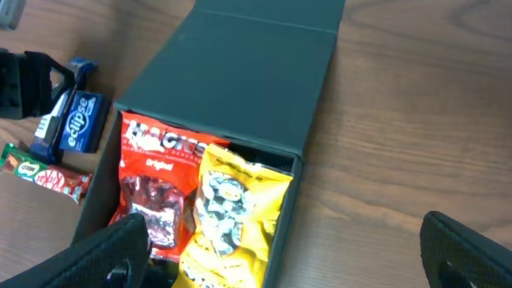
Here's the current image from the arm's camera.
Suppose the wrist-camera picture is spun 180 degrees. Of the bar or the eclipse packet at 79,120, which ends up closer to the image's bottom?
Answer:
the eclipse packet
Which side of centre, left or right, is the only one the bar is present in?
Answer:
left
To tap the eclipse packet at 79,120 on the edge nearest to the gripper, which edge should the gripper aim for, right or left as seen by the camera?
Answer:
right
